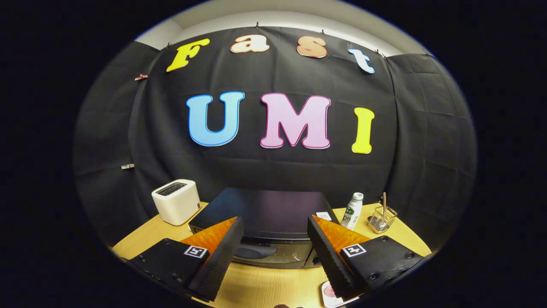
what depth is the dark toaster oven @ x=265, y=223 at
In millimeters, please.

Approx. 260 mm

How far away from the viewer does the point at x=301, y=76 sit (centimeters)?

Approx. 62.7 cm

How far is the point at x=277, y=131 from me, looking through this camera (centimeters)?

Approx. 67.1 cm

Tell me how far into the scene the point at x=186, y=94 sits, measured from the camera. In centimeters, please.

Approx. 58.5 cm

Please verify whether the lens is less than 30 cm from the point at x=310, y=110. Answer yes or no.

No

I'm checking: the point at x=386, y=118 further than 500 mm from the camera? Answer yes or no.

Yes

